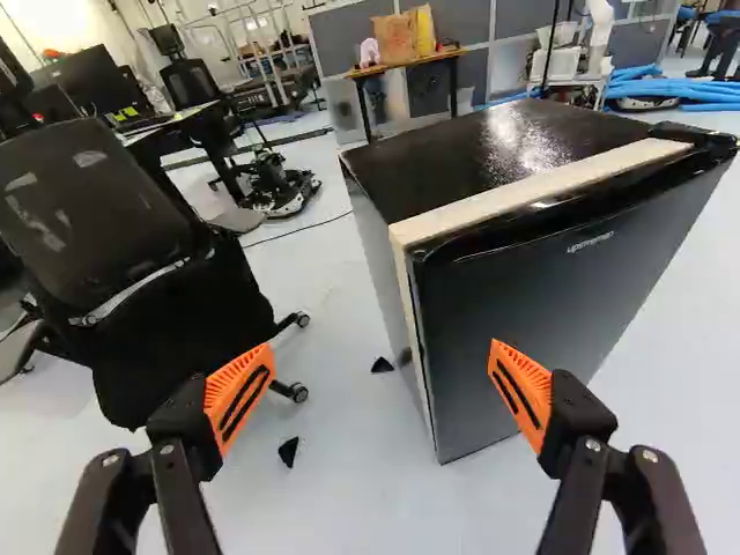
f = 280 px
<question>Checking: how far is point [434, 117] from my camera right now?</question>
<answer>2.942 metres</answer>
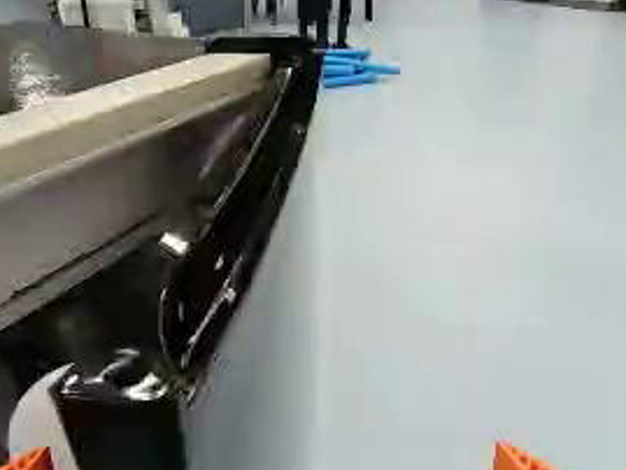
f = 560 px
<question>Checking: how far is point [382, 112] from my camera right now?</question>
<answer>3.223 metres</answer>
